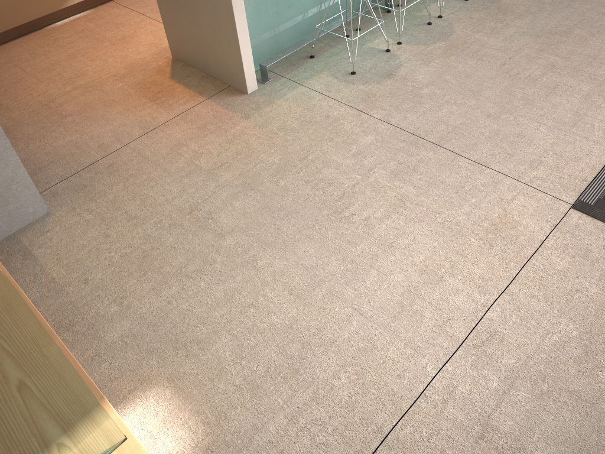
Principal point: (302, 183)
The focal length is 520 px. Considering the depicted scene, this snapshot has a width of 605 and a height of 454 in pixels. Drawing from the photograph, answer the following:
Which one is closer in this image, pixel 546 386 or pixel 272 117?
pixel 546 386

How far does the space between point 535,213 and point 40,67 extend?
329cm

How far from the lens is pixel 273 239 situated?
7.42 feet

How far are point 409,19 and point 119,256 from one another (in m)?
2.60

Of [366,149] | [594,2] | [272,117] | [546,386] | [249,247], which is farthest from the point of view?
[594,2]

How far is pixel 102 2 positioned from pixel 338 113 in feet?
8.75

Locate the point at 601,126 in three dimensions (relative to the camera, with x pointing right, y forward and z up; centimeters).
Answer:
(151, 265, 29)

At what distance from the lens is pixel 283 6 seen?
3.28 meters

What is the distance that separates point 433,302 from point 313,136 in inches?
45.8

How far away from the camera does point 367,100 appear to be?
9.84ft

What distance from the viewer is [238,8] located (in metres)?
2.82

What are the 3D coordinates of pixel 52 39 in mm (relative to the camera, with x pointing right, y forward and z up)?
(-1898, 3960, 1086)

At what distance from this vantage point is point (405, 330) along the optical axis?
6.17 feet

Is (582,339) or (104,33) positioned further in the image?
(104,33)

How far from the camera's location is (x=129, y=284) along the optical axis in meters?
2.14

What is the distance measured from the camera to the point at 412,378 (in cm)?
175

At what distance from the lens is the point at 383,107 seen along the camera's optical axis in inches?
115

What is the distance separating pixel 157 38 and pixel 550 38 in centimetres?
270

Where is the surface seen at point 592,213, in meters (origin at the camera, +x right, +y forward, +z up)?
(1.23, 2.22, -0.13)

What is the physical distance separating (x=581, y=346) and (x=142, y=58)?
10.2ft

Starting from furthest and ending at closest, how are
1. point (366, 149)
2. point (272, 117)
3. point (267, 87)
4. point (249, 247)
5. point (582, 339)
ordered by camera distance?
point (267, 87)
point (272, 117)
point (366, 149)
point (249, 247)
point (582, 339)

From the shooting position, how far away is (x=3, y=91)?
11.3 feet

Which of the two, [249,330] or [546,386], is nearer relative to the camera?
[546,386]
